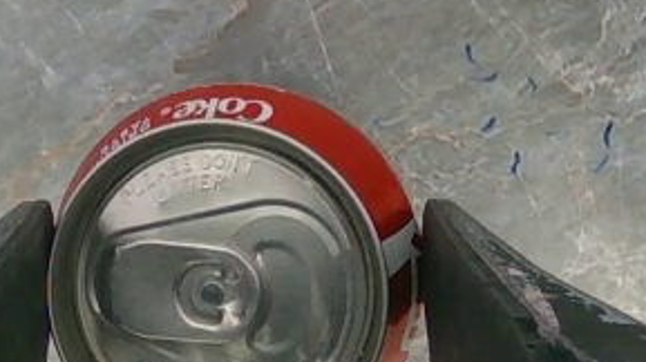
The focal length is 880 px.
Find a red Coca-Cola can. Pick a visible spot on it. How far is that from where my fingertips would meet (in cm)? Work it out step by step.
Where the fingertips would meet: at (238, 220), depth ≈ 14.9 cm
Red Coca-Cola can: at (235, 289), depth ≈ 13.3 cm
Ahead = object depth − fingertip depth = 13.3 − 14.9 = -1.6 cm
Right of the fingertips ≈ 0.0 cm
Down from the fingertips ≈ 0.8 cm
Straight-line distance = √(ahead² + right² + down²) = √((-1.6)² + 0.0² + 0.8²) = 1.8 cm
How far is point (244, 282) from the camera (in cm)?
13.3
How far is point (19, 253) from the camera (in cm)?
12.2
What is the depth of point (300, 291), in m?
0.133
